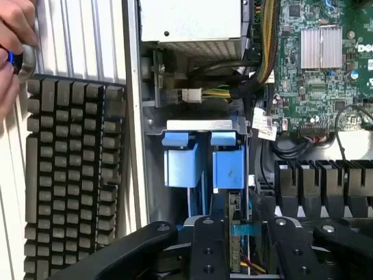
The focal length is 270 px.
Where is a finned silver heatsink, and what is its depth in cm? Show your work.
Location: (321, 47)
Edge pixels: (321, 26), (321, 68)
Apparent size = 68 − 26 = 42 px
Real size ≈ 4.6 cm
Depth = focal length × real size / apparent size = 270 × 4.6 / 42 = 29.6 cm
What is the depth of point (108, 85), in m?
0.327
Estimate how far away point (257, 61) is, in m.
0.245
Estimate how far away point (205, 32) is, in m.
0.166
